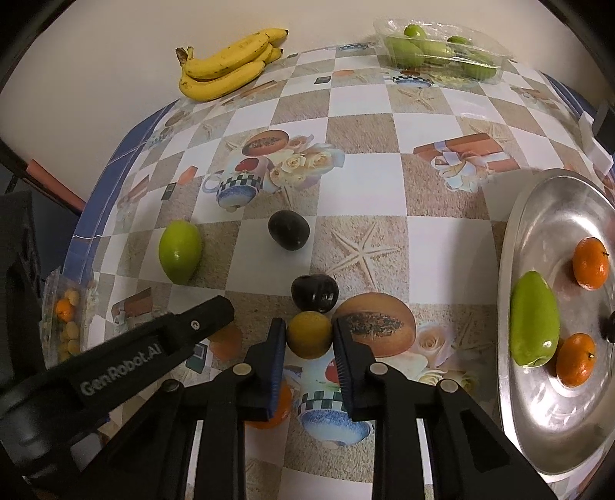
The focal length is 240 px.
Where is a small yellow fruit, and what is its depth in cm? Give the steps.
Pixel: (310, 330)
Edge pixels: (309, 311), (309, 359)
Span in the image = 359 - 311 = 48 px
Actual span ~ 2.5 cm
Distance = focal length * actual span / span in the image = 240 * 2.5 / 48 = 12.5 cm
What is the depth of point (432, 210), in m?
0.15
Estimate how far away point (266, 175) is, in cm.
20.3
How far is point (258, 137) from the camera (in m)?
0.23
